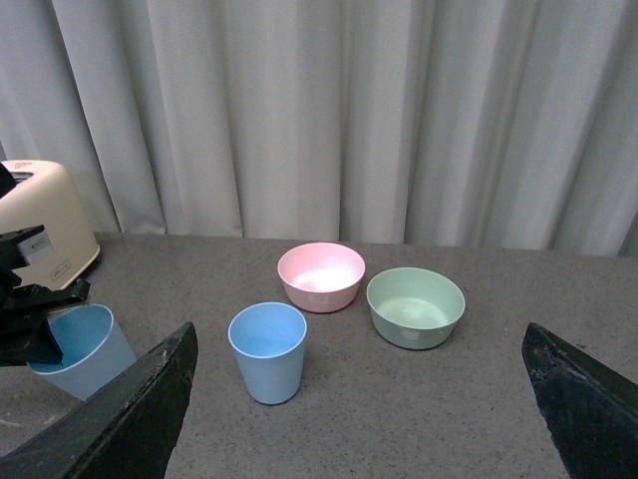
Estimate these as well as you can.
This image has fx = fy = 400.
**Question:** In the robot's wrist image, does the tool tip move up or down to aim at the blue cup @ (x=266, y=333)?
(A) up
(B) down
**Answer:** (B) down

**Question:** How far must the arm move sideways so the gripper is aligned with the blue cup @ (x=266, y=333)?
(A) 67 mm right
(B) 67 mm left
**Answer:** (B) 67 mm left

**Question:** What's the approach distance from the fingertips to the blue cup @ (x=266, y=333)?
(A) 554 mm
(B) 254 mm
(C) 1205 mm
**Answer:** (B) 254 mm

